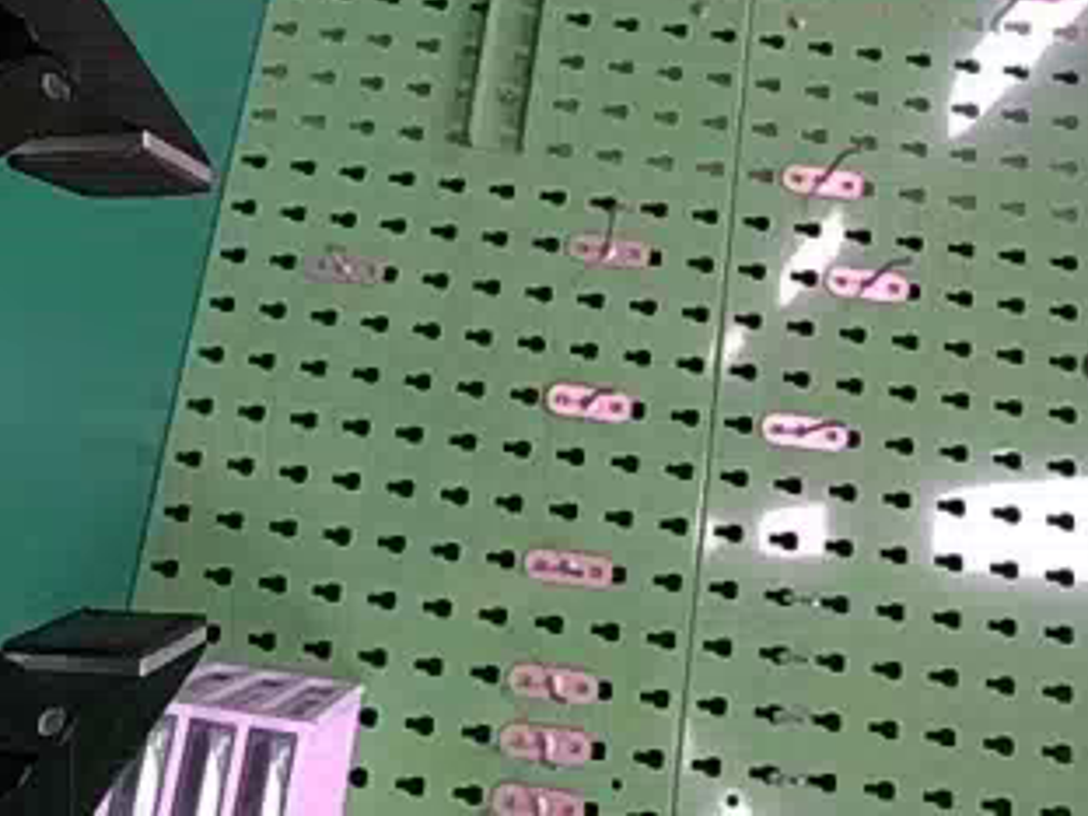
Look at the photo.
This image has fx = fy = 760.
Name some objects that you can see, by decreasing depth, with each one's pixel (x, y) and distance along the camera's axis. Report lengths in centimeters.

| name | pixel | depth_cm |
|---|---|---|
| pink pegboard hook | [806, 180] | 73.9 |
| pink pegboard hook | [337, 264] | 72.9 |
| pink pegboard hook | [596, 250] | 72.6 |
| pink pegboard hook | [886, 285] | 72.0 |
| pink pegboard hook | [592, 404] | 69.9 |
| pink pegboard hook | [781, 429] | 69.9 |
| pink pegboard hook | [564, 569] | 68.1 |
| pink pegboard hook | [557, 684] | 65.9 |
| pink pegboard hook | [533, 744] | 65.0 |
| pink slotted box | [236, 740] | 50.8 |

